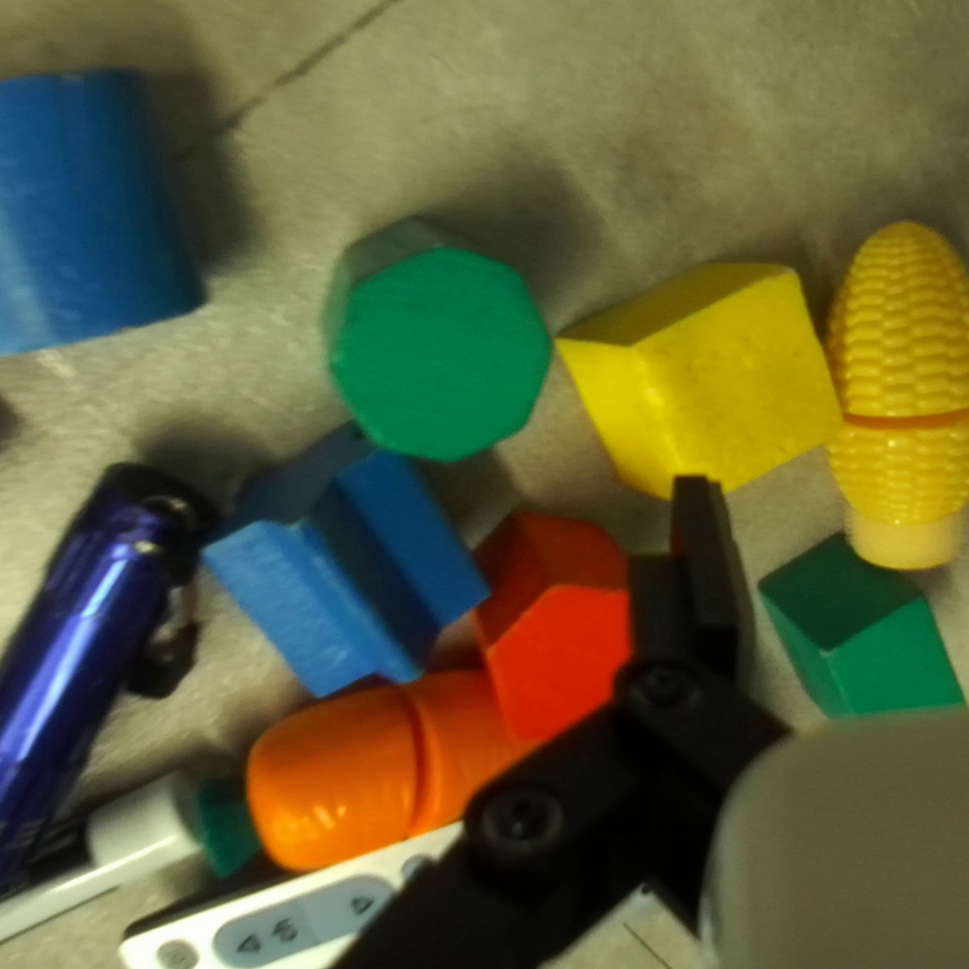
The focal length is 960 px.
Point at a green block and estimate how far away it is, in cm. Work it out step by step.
Position in the image: (437, 331)
Opposite edges: (338, 387), (527, 292)
Apparent size = sqrt((527 - 338)^2 + (387 - 292)^2) = 212 px
True size ≈ 3.6 cm
Distance from the camera = focal length * true size / apparent size = 960 * 3.6 / 212 = 16.3 cm
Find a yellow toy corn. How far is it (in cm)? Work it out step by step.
Position in the image: (909, 337)
Opposite edges: (909, 222), (912, 568)
Apparent size = sqrt((912 - 909)^2 + (568 - 222)^2) = 346 px
True size ≈ 7.8 cm
Distance from the camera = focal length * true size / apparent size = 960 * 7.8 / 346 = 21.6 cm
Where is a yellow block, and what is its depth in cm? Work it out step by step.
Position in the image: (700, 368)
Opposite edges: (599, 433), (813, 329)
Apparent size = sqrt((813 - 599)^2 + (433 - 329)^2) = 238 px
True size ≈ 5.1 cm
Distance from the camera = focal length * true size / apparent size = 960 * 5.1 / 238 = 20.6 cm
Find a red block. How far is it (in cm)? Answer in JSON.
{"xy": [550, 617], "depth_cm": 18.9}
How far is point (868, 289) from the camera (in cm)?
20.3
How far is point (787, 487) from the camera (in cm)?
24.1
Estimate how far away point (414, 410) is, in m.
0.17
